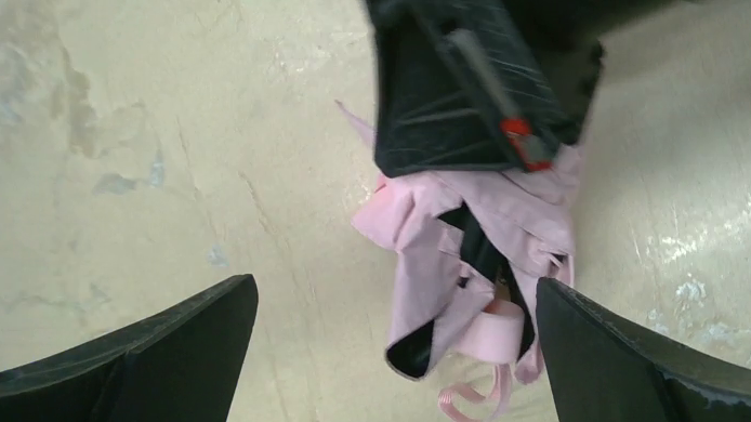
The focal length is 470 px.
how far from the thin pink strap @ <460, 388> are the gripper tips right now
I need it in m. ~0.154 m
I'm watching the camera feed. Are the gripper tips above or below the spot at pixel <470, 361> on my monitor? above
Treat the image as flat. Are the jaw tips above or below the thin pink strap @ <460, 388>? above
